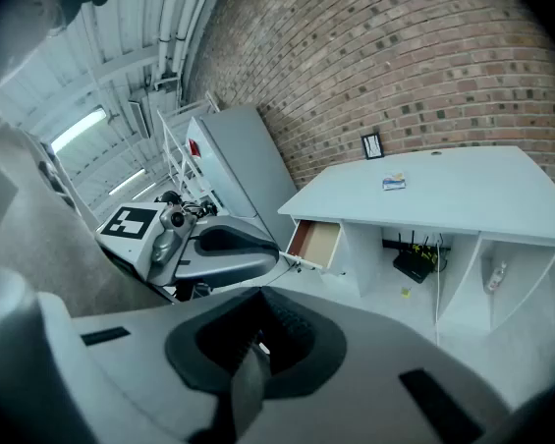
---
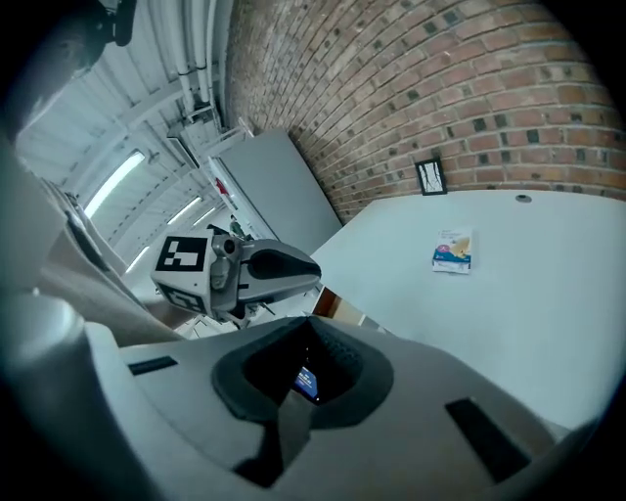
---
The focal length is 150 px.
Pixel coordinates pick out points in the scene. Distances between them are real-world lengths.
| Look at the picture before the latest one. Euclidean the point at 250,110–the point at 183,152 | 753 millimetres. |
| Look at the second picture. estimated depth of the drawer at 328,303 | 744 millimetres. |
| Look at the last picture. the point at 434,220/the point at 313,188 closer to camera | The point at 434,220. |
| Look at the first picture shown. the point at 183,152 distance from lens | 1186 millimetres. |
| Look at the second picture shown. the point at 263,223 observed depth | 929 millimetres. |
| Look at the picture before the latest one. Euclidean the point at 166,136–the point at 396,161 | 2149 millimetres. |
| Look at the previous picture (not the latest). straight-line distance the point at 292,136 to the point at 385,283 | 1315 millimetres. |
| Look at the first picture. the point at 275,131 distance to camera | 1192 millimetres. |
